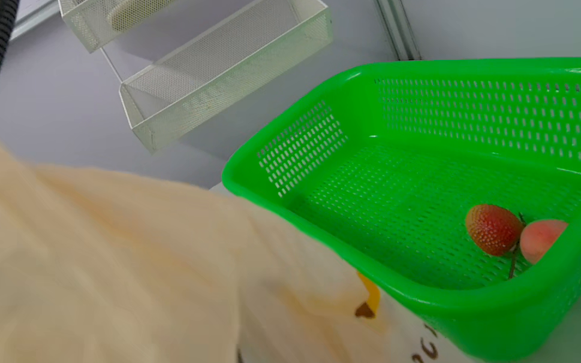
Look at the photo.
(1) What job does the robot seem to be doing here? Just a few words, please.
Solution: Sorting or packing fruit
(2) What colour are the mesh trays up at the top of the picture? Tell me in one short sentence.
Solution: The mesh trays are white.
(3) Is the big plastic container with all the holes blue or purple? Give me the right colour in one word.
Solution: Green
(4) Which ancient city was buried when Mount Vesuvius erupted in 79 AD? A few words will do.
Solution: Pompeii, in Roman Italy
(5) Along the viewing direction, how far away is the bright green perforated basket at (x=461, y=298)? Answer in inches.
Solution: 10.6 in
